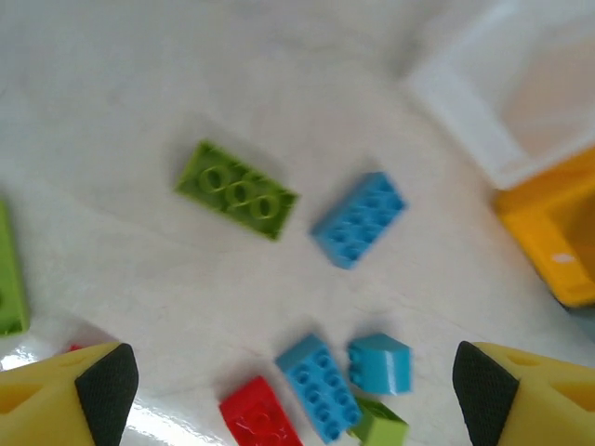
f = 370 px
Operator: Distance of the lime green lego at [381, 427] from the gripper fingertips?
Robot: 18.5 cm.
Operator: Where along the depth axis is the blue brick at [309, 366], counting from the camera?
Robot: 22.7 cm.
Operator: How far would my fingertips travel in a straight line to get to the green brick at [216, 178]?
Robot: 12.5 cm.
Operator: Could you tell me how far to the left or right the blue brick at [309, 366] is from the fingers?
Robot: 1.0 cm right.
Operator: Which direction, up or down in its own view, must the hand go to point right at the blue brick at [309, 366]?
Robot: Down.
